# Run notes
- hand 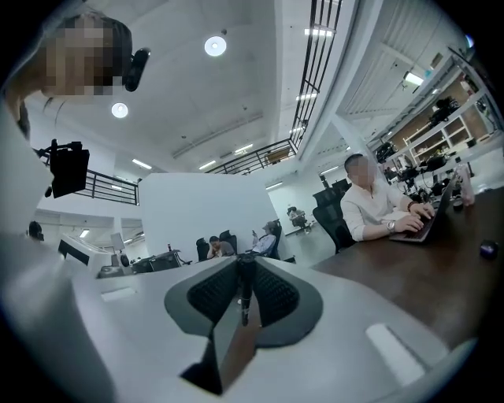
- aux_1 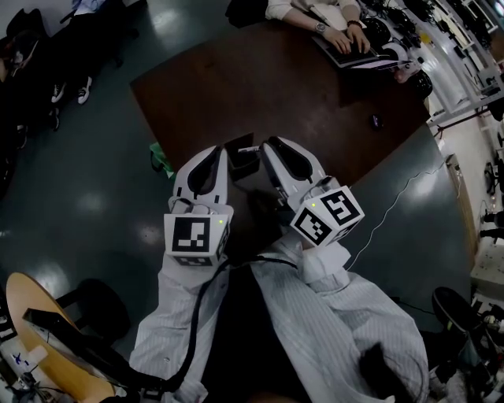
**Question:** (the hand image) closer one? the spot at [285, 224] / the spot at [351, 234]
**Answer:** That's the spot at [351, 234].

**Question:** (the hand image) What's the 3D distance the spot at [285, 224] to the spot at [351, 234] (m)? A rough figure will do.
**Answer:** That's roughly 4.1 metres.

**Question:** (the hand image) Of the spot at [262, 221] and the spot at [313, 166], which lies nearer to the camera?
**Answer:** It's the spot at [262, 221].

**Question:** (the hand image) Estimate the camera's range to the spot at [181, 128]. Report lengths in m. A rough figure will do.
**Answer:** Around 4.3 metres.

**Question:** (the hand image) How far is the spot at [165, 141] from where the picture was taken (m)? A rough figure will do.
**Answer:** 4.5 metres from the camera.

